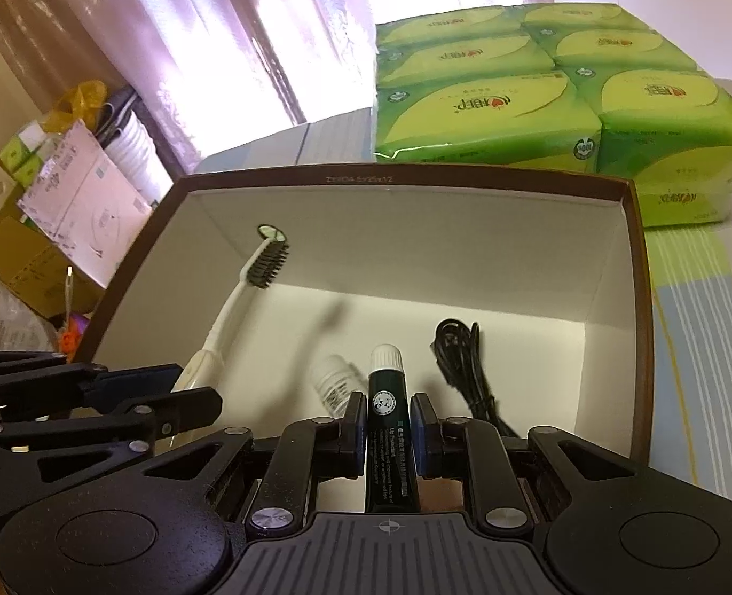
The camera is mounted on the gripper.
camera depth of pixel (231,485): 2.7 inches
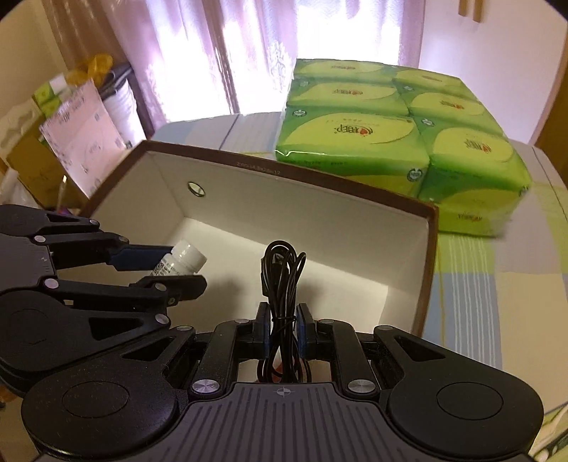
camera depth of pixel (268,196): 7.7 inches
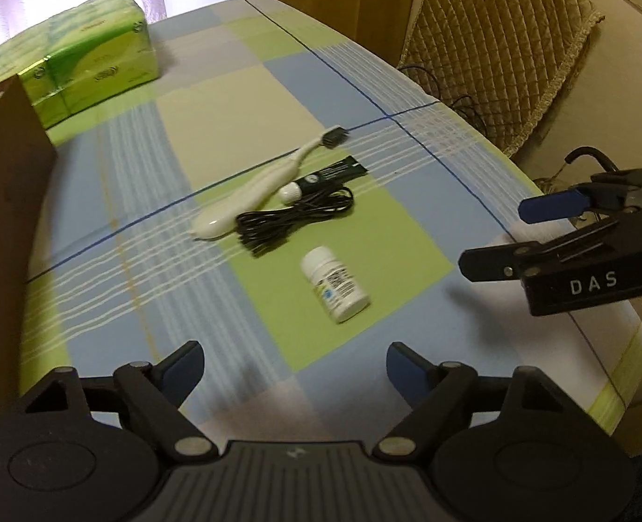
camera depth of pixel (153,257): 9.8 inches
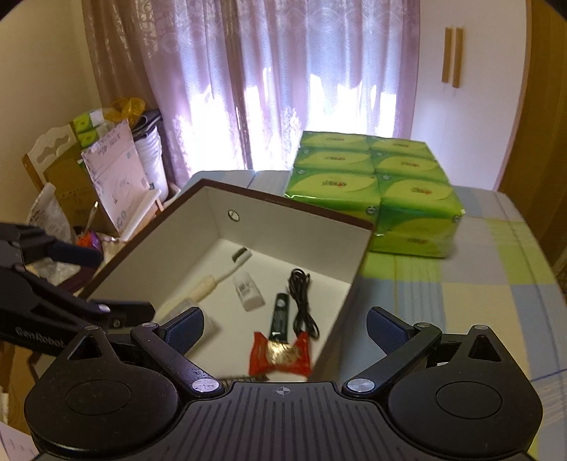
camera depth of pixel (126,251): 11.3 inches
